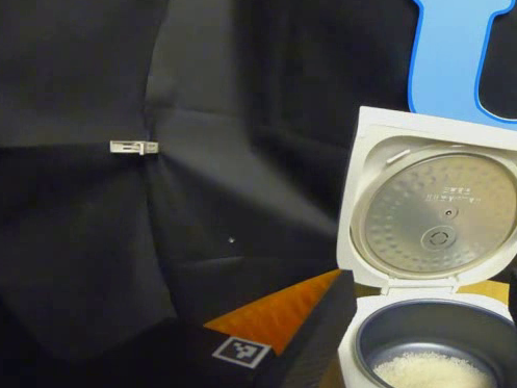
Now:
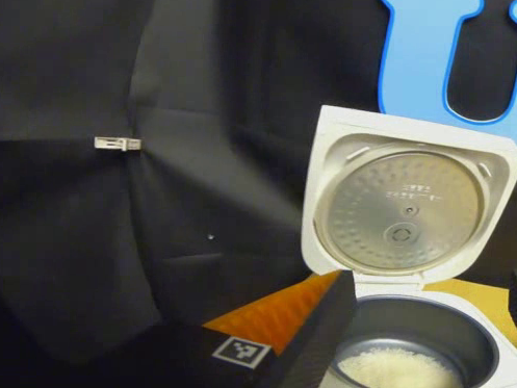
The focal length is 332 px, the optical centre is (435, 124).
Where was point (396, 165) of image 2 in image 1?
[437, 168]
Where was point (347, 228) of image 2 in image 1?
[384, 233]
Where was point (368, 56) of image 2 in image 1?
[397, 54]
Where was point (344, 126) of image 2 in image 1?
[384, 128]
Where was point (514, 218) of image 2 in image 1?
out of view
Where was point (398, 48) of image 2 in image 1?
[428, 46]
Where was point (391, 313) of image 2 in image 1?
[425, 317]
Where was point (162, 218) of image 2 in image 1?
[182, 223]
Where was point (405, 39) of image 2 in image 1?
[434, 36]
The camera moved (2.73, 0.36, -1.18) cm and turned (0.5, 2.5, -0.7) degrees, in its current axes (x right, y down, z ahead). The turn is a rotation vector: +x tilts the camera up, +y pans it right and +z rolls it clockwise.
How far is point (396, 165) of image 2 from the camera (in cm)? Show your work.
In image 1: (437, 168)
Lens distortion: too large to triangulate
Depth by eye ≈ 33.4 cm
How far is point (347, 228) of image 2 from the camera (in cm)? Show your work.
In image 1: (384, 233)
Lens distortion: too large to triangulate
Depth by eye ≈ 34.7 cm
